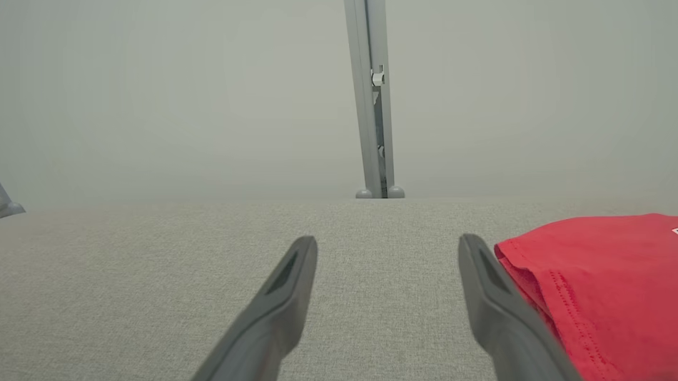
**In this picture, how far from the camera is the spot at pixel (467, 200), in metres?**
It's roughly 0.464 m from the lens.

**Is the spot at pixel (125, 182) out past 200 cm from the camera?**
no

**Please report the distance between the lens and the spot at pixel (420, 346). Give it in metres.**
0.258 m or so.

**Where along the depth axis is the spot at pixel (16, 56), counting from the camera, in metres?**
Approximately 0.845 m.

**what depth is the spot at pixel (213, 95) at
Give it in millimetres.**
Close to 797 mm.

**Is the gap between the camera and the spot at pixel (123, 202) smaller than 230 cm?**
yes

